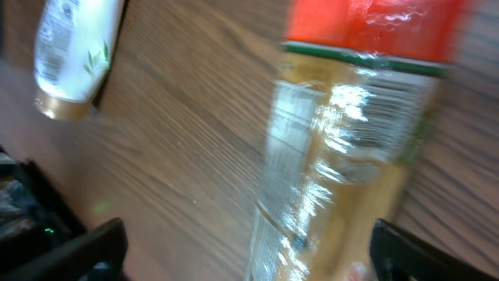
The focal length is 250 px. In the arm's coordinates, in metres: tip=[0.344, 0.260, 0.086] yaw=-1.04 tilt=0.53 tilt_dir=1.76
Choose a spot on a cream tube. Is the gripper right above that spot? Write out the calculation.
Cream tube: pixel (79, 26)
Going straight down, the gripper lands at: (313, 159)
Gap right in the image ≈ -0.214 m
Gap up in the image ≈ 0.098 m
Image right, in the arm's axes = (cos(yaw), sin(yaw)) = (cos(-1.04), sin(-1.04)) = (0.506, -0.862)
Image up, in the arm's axes = (-sin(yaw), cos(yaw)) = (0.862, 0.506)
Move = gap right × image right + gap up × image up = -0.214 × (0.506, -0.862) + 0.098 × (0.862, 0.506) = (-0.024, 0.234) m
Goal = tip + move = (0.344, 0.260) + (-0.024, 0.234) = (0.320, 0.494) m
Distance to move = √((-0.024)² + 0.234²) = 0.235 m
Lined up (within 0.02 m)? 0.235 ≥ 0.02, so no
